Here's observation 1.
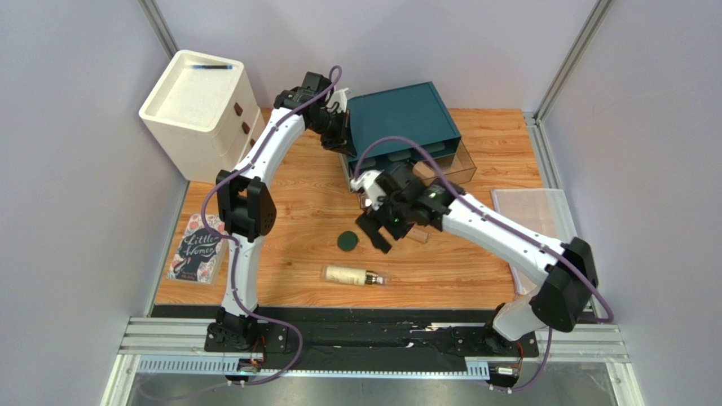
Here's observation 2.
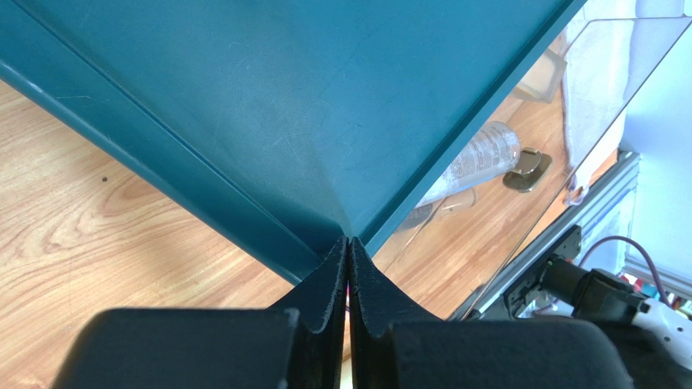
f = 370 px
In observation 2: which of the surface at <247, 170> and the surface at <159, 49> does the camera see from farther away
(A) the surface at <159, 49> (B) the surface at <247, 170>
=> B
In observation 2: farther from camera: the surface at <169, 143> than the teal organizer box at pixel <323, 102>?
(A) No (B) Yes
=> A
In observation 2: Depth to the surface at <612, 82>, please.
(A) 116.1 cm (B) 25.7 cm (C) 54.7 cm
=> C
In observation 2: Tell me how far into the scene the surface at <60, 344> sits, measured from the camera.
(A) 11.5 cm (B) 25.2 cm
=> B
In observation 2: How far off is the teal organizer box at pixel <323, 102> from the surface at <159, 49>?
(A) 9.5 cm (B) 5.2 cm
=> B
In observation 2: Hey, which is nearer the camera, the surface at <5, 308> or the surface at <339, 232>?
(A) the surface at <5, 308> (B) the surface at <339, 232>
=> B
